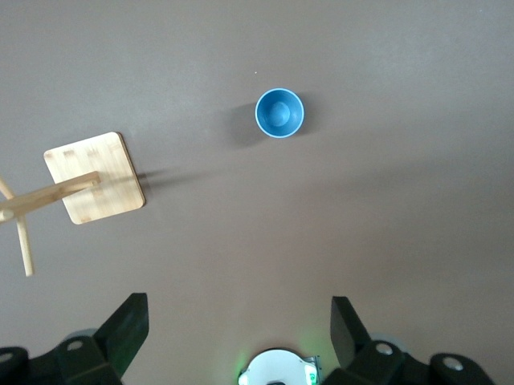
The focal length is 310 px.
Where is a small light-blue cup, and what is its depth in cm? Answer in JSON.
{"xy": [279, 108], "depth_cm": 59.3}
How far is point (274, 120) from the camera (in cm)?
60.0
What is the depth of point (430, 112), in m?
0.610
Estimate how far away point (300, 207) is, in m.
0.656
